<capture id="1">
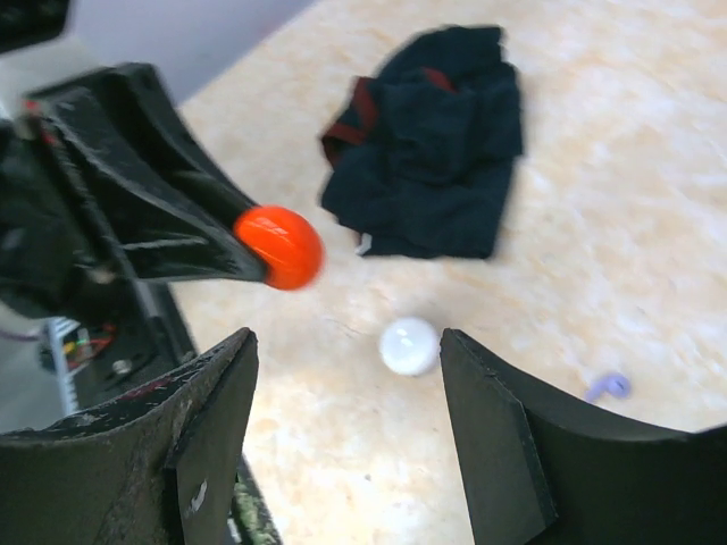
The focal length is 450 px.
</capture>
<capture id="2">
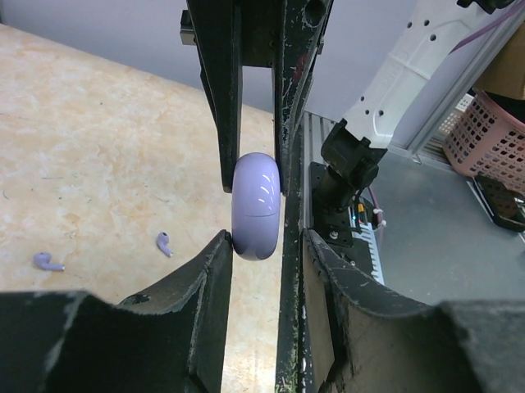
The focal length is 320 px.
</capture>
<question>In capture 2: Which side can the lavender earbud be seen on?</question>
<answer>Left.</answer>
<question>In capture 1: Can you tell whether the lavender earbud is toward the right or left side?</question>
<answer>Right.</answer>
